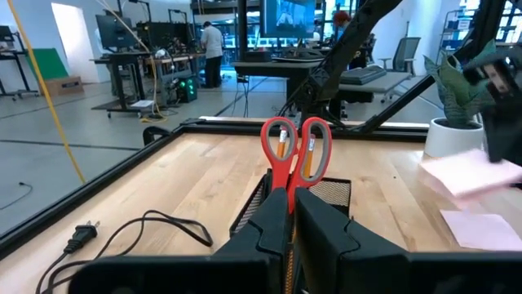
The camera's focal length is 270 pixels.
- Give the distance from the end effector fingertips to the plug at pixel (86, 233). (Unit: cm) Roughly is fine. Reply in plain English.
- Straight-line range from the fingertips to the plug at pixel (86, 233): 35 centimetres.
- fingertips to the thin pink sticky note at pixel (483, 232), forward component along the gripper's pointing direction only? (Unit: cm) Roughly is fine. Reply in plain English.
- The thin pink sticky note at pixel (483, 232) lies ahead of the gripper tips, along the gripper axis, by 20 centimetres.
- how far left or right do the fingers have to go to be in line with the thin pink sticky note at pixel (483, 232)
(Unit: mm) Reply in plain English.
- With respect to the gripper tips, the lateral displacement of the thin pink sticky note at pixel (483, 232) is 286 millimetres to the right.
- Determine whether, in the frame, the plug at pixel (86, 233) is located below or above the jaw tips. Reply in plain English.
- The plug at pixel (86, 233) appears below the jaw tips in the frame.
